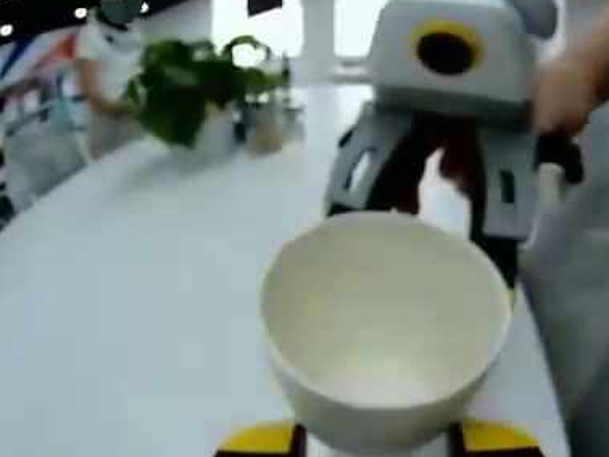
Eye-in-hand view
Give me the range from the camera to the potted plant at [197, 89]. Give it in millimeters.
630 mm
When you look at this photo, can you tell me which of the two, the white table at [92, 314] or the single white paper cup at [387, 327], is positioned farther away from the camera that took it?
the white table
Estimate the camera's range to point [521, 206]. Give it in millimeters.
128 mm
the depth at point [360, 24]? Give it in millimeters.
4369 mm
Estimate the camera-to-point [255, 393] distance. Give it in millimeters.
236 mm
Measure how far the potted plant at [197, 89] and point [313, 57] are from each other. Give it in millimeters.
4723 mm
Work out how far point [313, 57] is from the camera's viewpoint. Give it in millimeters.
4738 mm
